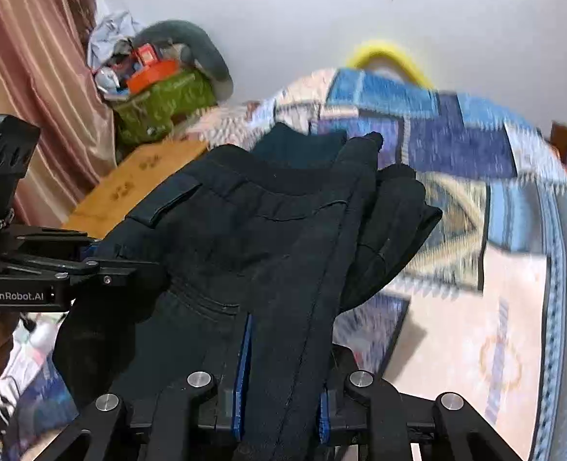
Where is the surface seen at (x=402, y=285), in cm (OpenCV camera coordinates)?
(12.3, 5.6, 29.0)

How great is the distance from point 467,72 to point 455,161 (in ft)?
3.390

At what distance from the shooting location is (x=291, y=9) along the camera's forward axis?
1165mm

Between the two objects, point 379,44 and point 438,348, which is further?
point 379,44

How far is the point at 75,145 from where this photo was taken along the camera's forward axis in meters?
1.359

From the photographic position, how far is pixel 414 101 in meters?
0.585

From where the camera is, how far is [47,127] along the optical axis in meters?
1.195

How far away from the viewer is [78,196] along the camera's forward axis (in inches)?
55.53

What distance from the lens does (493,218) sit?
311mm

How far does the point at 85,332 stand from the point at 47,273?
0.164 feet

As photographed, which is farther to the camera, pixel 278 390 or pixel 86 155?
pixel 86 155

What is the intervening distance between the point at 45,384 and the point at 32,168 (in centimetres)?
139.7

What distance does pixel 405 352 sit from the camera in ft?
0.739

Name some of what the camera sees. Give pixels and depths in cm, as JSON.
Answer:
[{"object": "patchwork bedspread", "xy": [522, 297], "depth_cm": 24.2}]

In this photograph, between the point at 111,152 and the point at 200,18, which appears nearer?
the point at 200,18

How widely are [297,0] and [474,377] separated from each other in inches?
60.42

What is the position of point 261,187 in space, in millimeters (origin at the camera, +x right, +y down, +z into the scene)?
(-16, -31, 215)

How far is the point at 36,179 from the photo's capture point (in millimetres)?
1176
